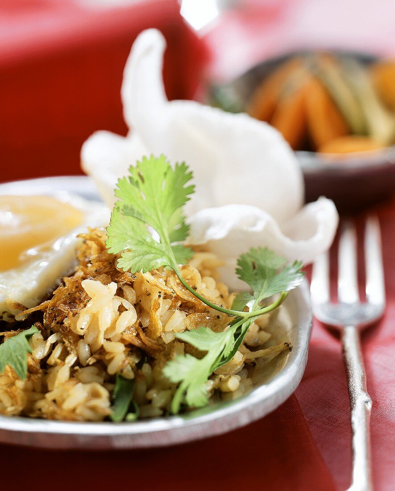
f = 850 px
Q: how far away is the green herb garnish seen at column 163, row 246 from the camera in this shot
A: Approx. 287 millimetres
Q: Estimate the true distance between the coriander stem seen at column 230, row 310 and the coriander leaf seen at column 153, row 211.
A: Approx. 46 millimetres
Q: the coriander leaf seen at column 153, row 211 or the fork tine seen at column 374, row 262 nearer to camera
A: The coriander leaf
Q: Guess how far the coriander stem seen at column 230, row 310 is from the lens.
A: Approx. 273 millimetres
